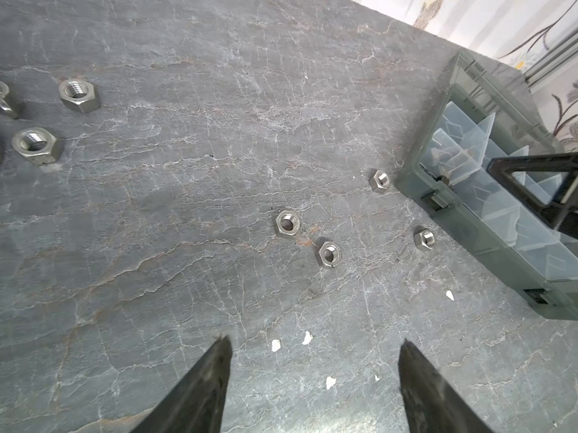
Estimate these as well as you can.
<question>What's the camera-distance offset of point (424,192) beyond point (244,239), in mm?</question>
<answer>That's about 44 mm.</answer>
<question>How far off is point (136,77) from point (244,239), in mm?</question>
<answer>Roughly 189 mm.</answer>
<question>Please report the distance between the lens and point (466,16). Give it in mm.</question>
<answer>It's about 464 mm away.</answer>
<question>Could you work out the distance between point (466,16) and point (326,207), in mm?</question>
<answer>Around 541 mm, point to point.</answer>
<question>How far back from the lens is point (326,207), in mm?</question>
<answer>It's 272 mm away.</answer>
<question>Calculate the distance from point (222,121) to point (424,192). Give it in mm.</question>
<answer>Roughly 248 mm.</answer>
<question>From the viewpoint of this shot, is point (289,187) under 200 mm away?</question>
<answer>no</answer>
